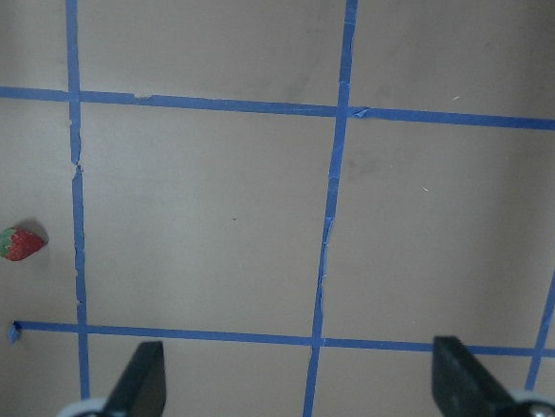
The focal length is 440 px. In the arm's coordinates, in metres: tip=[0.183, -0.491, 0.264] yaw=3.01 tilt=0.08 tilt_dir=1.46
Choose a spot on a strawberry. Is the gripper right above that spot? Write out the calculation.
Strawberry: pixel (17, 243)
Where the gripper would land: (277, 200)
Offset right in the image ~ -0.238 m
Offset up in the image ~ -0.029 m
Image right, in the arm's axes = (cos(yaw), sin(yaw)) = (cos(3.01), sin(3.01)) = (-0.991, 0.131)
Image up, in the arm's axes = (-sin(yaw), cos(yaw)) = (-0.131, -0.991)
Move = offset right * image right + offset up * image up = -0.238 * (-0.991, 0.131) + (-0.029) * (-0.131, -0.991) = (0.240, -0.002) m
Target = tip + move = (0.183, -0.491) + (0.240, -0.002) = (0.423, -0.493) m
Distance to move = sqrt(0.240**2 + (-0.002)**2) = 0.240 m
Lined up (within 0.02 m)? 0.240 >= 0.02, so no
